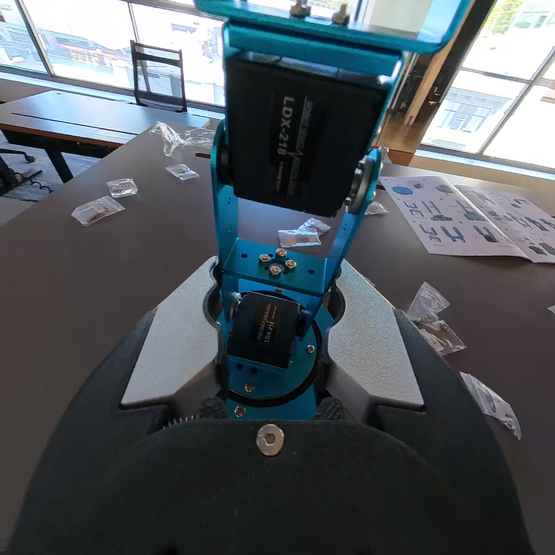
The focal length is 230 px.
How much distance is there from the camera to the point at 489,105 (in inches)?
114.15

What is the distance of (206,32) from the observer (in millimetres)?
2615

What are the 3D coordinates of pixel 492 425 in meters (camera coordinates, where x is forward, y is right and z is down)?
(0.222, 0.206, 0.141)

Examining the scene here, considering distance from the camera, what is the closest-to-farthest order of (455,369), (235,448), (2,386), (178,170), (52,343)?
(235,448), (2,386), (52,343), (455,369), (178,170)

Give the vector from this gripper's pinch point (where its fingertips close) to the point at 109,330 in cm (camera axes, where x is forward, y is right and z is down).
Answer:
(8.4, -17.0, 6.8)

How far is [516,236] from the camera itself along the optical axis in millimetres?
471

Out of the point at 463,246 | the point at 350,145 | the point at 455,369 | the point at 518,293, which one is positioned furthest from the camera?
the point at 463,246

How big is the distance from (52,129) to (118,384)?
202.0cm

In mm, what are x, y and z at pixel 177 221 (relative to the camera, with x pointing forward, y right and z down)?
(365, -157, -88)

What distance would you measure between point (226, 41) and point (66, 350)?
10.84 inches

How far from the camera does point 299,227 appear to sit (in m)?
0.398

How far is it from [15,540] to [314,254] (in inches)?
13.46

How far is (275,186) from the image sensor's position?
86 millimetres

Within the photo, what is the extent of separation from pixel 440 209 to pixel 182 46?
3.686 meters

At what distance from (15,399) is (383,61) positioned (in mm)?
312

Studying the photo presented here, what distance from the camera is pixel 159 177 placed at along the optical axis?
44.2cm

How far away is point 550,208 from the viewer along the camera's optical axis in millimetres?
601

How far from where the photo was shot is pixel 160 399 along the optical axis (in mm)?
62

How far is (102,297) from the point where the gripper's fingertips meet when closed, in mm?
226

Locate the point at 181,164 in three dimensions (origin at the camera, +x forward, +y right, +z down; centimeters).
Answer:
(49.0, -20.3, -23.8)

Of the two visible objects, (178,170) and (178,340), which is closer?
(178,340)

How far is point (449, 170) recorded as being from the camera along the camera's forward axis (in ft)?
10.252

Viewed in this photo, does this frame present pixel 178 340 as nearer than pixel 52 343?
Yes

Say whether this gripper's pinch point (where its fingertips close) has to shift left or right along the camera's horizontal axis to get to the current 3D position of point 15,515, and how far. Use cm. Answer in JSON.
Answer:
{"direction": "left", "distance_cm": 16.7}

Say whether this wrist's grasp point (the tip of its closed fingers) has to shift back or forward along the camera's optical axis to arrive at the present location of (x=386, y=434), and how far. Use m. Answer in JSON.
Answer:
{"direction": "back", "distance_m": 0.102}

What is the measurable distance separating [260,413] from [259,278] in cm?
8.3

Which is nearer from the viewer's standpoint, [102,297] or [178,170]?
[102,297]
